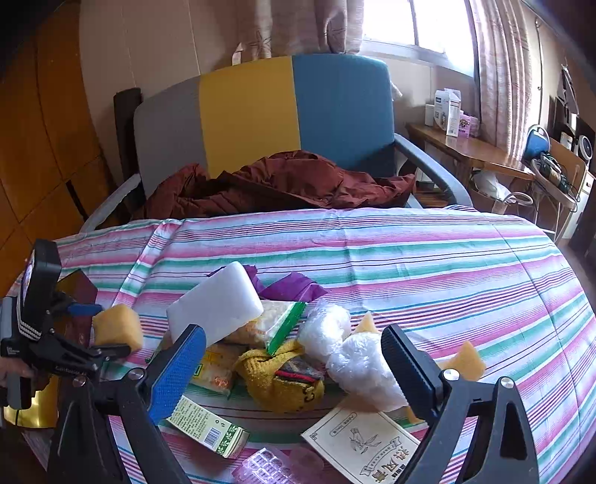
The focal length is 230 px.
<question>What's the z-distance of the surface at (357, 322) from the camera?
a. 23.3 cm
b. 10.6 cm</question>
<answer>a. 23.3 cm</answer>
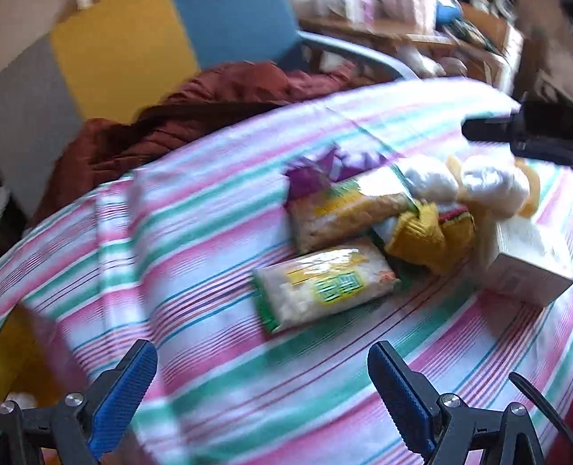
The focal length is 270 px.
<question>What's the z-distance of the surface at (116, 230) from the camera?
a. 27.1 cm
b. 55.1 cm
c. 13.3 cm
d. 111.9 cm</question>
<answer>a. 27.1 cm</answer>
